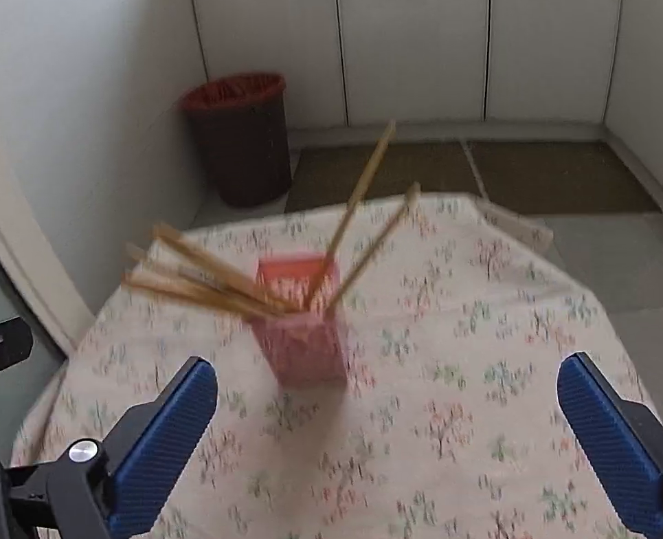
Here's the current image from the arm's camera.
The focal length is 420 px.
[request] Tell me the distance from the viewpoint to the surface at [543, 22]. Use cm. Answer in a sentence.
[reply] That's 89.4 centimeters.
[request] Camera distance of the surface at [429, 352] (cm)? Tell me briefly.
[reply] Maybe 39.4 centimeters.
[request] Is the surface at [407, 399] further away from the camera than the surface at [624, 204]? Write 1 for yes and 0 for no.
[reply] 0
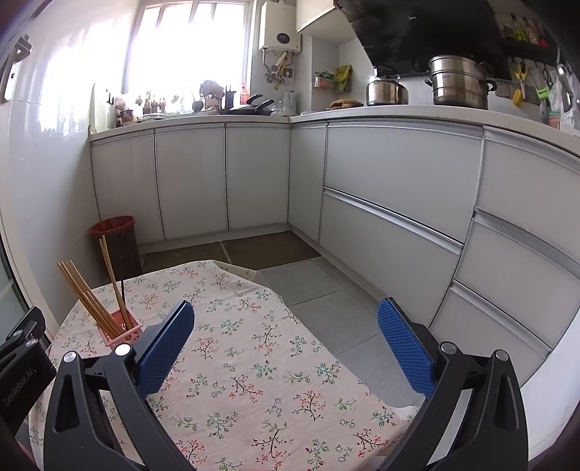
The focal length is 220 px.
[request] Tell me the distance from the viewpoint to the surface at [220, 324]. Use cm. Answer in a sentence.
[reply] That's 43.8 centimeters.
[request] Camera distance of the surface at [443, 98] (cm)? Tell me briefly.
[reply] Maybe 55.6 centimeters.
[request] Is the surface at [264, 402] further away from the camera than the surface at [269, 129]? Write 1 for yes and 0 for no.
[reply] 0
